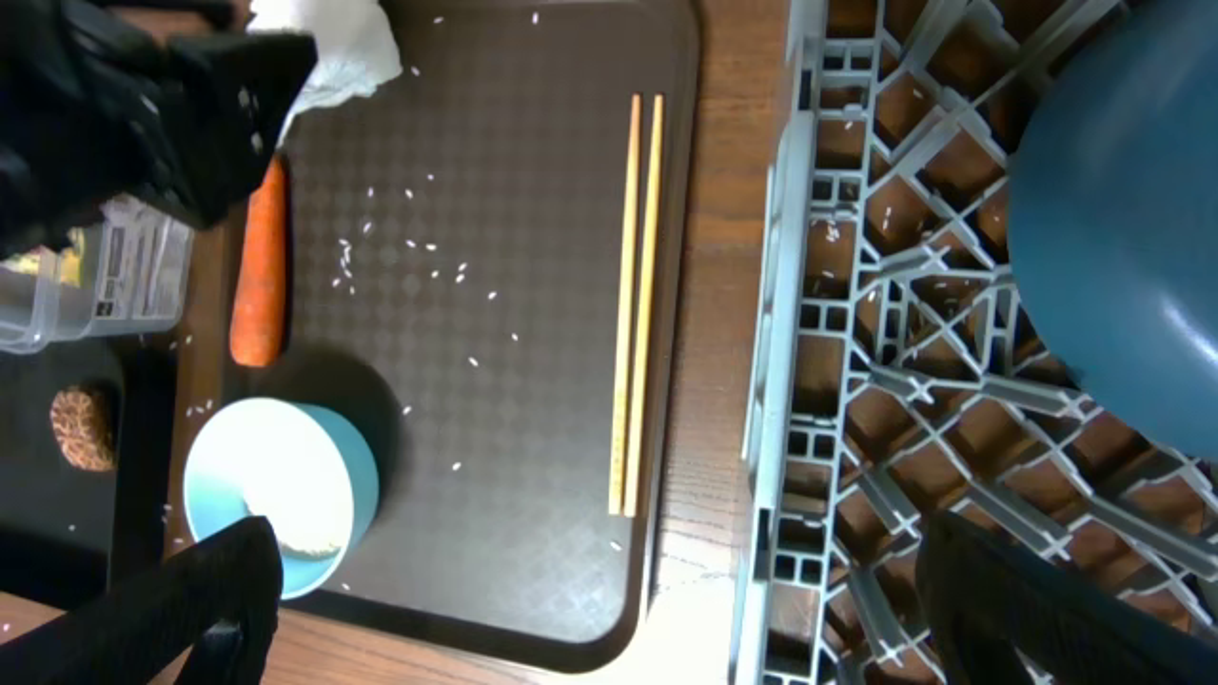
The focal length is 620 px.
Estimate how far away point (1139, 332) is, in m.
0.217
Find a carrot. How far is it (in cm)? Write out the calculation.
Location: (255, 333)
Edge pixels: (251, 367), (281, 159)
Size in pixels = sqrt((281 - 251)^2 + (367 - 159)^2) = 210 px
True size: about 13.6 cm
Distance from the camera = focal length * true size / size in pixels = 620 * 13.6 / 210 = 40.2 cm
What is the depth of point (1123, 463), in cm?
30.2
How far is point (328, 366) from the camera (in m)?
0.403
